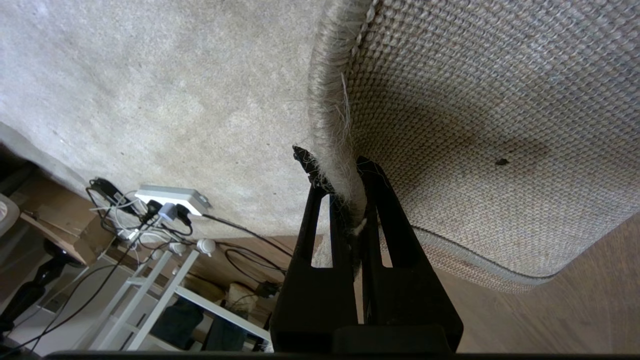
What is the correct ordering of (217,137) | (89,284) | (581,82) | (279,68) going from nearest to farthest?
(581,82) → (279,68) → (217,137) → (89,284)

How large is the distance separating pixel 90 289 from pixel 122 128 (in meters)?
1.413

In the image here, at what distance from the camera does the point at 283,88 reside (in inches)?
14.16

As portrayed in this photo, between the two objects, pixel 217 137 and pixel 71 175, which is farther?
pixel 71 175

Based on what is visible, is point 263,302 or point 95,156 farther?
point 263,302

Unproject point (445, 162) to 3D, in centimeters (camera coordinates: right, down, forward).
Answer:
(5.7, -1.1, 15.0)

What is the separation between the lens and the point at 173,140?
1.791 feet

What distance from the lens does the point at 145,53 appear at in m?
0.392

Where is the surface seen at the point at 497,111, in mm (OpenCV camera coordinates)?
(67, -29, 124)

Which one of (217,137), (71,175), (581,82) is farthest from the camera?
(71,175)

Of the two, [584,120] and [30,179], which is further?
[30,179]

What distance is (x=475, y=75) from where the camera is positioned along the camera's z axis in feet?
0.372

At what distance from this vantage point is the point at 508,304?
23.58 inches

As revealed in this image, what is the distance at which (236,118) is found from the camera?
0.437 m

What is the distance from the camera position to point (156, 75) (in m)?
0.420

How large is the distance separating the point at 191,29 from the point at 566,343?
2.704 feet

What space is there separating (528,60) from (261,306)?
142.6 cm

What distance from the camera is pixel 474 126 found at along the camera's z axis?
5.15 inches

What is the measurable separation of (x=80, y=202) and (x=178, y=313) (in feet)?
2.011

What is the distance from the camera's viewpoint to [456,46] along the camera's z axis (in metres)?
0.107

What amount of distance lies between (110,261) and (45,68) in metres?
1.447

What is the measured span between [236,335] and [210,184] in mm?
911

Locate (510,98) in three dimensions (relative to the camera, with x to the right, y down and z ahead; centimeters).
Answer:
(6.9, -3.2, 11.8)
